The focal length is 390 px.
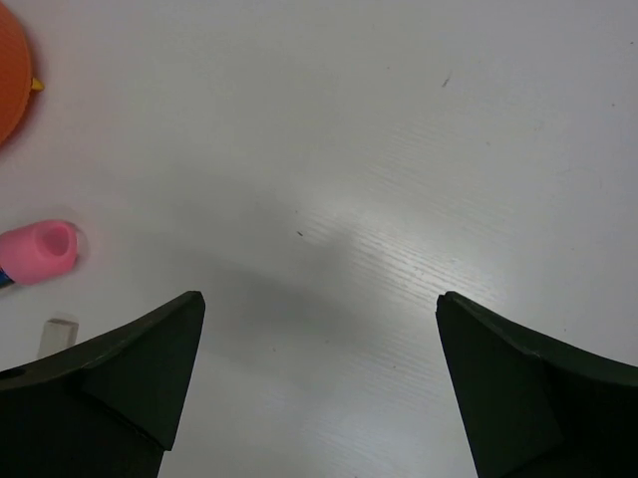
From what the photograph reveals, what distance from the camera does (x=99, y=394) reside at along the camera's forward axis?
0.080 metres

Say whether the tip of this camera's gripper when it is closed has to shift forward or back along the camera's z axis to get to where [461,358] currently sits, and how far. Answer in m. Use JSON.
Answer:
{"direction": "back", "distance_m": 0.024}

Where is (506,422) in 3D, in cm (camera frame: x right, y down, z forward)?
(4.4, 4.4, 9.4)

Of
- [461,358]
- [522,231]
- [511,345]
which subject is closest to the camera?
[511,345]

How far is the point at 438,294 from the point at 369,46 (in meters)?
0.198

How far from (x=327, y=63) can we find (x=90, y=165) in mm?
203

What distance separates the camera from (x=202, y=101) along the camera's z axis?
0.305 meters

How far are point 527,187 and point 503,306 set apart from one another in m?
0.092

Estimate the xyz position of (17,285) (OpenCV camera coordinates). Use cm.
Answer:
(-24.4, 3.3, 30.6)

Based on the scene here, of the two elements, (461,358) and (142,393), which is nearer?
(142,393)

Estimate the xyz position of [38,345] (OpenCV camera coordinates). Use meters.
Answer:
(-0.227, 0.080, 0.306)

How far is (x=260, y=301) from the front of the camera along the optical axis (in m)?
0.302

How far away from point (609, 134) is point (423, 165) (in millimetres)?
144

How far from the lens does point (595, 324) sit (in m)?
0.294

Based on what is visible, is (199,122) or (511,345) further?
(199,122)

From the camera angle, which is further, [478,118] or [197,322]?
[478,118]

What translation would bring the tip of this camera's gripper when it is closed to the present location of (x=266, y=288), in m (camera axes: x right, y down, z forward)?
(-0.043, 0.013, 0.153)

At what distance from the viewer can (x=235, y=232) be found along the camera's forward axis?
303mm

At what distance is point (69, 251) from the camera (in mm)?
284

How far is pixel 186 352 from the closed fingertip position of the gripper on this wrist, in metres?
0.050

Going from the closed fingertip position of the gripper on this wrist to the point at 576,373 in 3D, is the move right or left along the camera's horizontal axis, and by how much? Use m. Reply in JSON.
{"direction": "right", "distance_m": 0.048}

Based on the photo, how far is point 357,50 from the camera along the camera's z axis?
0.302m

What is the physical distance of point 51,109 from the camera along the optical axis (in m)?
0.308

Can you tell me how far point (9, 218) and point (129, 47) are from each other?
0.544 feet

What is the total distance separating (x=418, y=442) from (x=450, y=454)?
26 millimetres

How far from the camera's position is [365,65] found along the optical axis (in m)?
0.302

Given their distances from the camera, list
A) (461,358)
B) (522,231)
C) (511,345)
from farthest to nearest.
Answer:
(522,231) > (461,358) > (511,345)
